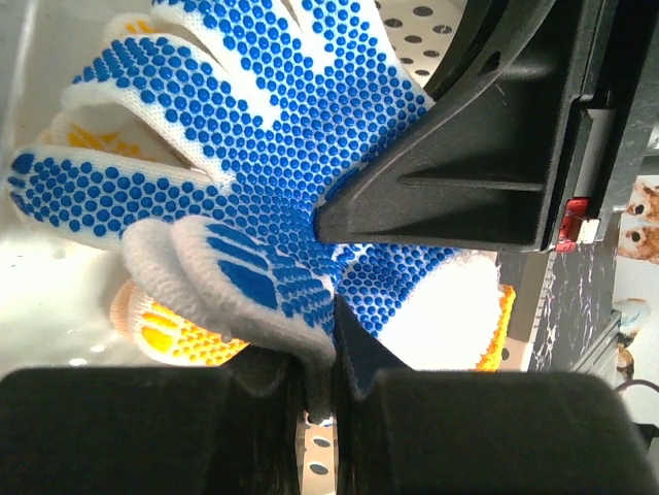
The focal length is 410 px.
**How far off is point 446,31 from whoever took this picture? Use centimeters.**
17 cm

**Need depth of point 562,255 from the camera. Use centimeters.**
50 cm

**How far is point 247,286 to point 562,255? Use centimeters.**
52 cm

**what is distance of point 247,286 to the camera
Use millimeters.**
90 mm

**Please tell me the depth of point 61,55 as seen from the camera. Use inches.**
5 in

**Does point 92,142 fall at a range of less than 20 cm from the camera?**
yes

